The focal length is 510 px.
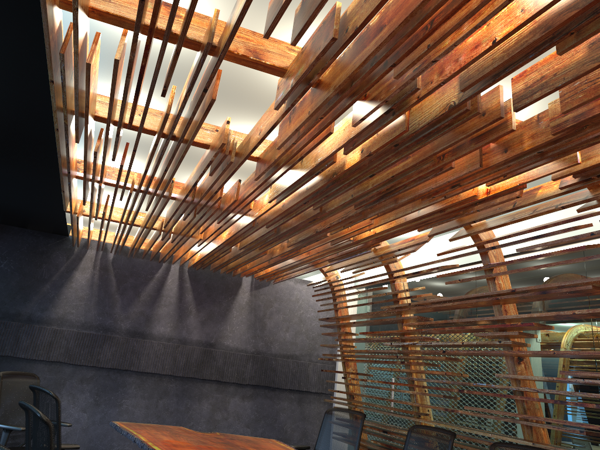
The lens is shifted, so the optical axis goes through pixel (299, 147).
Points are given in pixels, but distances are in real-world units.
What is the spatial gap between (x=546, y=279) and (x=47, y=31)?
531cm

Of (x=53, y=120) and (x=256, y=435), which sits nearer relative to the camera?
(x=53, y=120)

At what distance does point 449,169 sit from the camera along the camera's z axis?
138 inches

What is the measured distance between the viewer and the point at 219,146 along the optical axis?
3.63 m

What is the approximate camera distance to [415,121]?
310 cm

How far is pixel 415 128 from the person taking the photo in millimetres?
3075

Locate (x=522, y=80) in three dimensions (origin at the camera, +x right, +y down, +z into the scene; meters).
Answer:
(1.17, -0.35, 2.71)

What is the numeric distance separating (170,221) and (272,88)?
2.88 m

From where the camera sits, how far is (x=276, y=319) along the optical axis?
8780mm

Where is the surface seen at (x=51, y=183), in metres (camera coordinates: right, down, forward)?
(-2.59, 0.37, 5.35)

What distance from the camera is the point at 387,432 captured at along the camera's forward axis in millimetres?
5951

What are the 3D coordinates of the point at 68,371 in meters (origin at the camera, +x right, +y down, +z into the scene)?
(-3.33, 3.22, 7.40)

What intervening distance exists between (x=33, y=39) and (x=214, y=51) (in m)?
1.00

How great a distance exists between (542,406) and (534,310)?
94 cm

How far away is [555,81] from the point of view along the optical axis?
2480mm

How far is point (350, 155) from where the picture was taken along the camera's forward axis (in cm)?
370

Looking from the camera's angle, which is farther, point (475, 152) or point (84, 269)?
point (84, 269)

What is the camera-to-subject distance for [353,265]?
666cm

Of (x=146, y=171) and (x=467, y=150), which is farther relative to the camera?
(x=146, y=171)

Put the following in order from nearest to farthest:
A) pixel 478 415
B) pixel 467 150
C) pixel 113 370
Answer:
pixel 467 150 → pixel 478 415 → pixel 113 370

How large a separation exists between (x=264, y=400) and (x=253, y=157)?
5.69m

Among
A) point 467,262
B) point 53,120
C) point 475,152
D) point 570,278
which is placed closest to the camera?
point 475,152

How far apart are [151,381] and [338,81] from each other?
6826 millimetres
